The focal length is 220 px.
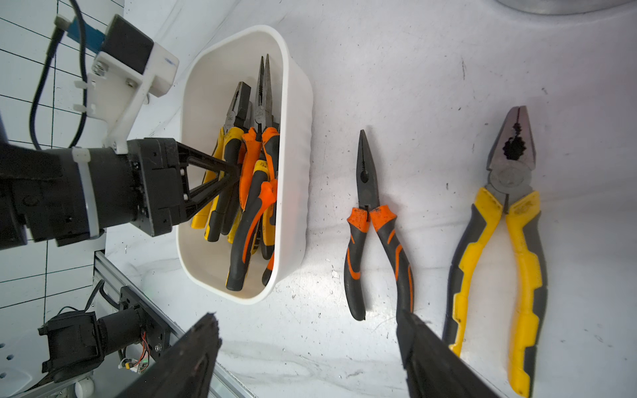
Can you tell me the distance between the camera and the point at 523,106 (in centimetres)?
14.4

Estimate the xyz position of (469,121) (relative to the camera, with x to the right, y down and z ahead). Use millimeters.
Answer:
(124, -56, 172)

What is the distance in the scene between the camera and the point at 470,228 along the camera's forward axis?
0.159m

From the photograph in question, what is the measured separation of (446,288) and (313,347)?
15.0 cm

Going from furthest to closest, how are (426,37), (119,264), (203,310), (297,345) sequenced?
(119,264) → (203,310) → (297,345) → (426,37)

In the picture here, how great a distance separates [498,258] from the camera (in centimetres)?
16.2

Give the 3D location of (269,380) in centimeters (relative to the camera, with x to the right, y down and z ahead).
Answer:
(-4.9, 21.0, 27.7)

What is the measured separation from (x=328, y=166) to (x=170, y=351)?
193 mm

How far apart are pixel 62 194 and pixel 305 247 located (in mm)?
190

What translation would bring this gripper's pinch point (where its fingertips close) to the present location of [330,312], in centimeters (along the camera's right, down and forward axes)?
(2.2, 6.0, 13.8)

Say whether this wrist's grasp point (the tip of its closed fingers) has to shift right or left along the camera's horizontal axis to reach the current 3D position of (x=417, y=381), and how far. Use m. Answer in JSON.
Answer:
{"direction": "right", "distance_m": 0.041}

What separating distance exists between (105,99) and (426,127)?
0.810 ft

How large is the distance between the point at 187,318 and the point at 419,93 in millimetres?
445

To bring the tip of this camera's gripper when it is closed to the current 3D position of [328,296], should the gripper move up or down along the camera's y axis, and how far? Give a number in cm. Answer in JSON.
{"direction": "down", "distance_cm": 4.5}

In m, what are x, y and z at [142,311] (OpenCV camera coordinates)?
(-0.322, 0.204, 0.432)

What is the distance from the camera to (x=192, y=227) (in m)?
0.260

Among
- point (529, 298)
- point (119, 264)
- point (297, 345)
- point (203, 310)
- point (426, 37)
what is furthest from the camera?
point (119, 264)

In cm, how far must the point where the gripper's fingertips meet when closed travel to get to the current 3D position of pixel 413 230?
13.4

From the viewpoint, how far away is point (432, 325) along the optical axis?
183 millimetres

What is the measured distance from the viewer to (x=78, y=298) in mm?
597

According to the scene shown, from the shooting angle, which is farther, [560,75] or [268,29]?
[268,29]

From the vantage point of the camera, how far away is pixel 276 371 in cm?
27.2

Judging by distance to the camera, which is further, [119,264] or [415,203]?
[119,264]

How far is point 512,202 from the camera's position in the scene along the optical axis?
0.146 m

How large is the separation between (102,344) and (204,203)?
1.265ft

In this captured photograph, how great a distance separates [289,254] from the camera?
20.3cm

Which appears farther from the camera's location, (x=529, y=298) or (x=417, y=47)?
(x=417, y=47)
